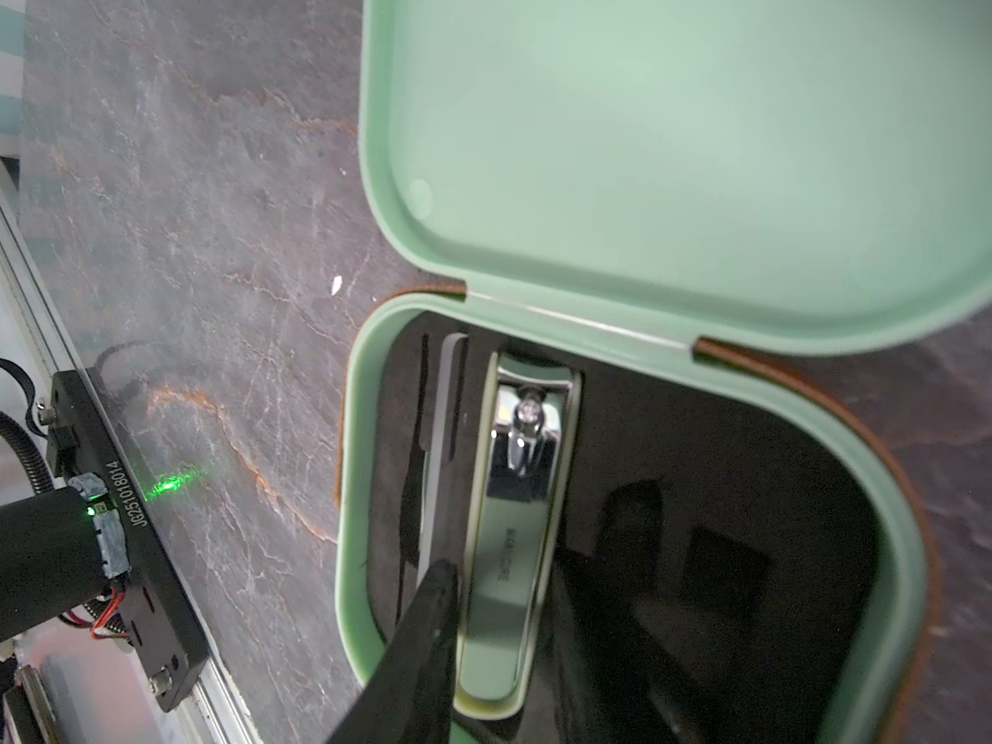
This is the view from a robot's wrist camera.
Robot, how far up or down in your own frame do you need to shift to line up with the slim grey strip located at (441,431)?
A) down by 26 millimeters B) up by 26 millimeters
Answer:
B) up by 26 millimeters
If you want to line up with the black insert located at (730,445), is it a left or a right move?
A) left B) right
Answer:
B) right
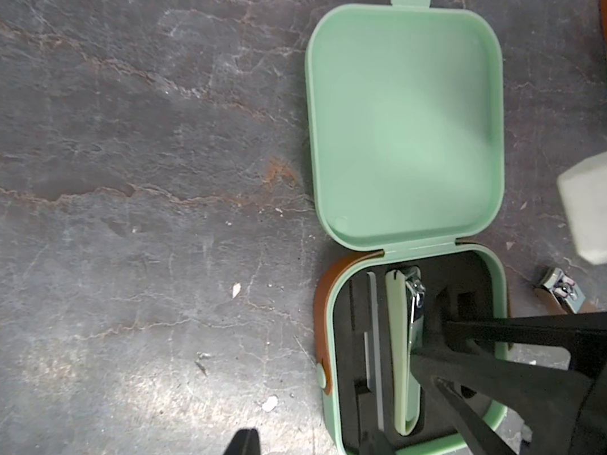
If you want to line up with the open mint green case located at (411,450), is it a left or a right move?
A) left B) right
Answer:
B) right
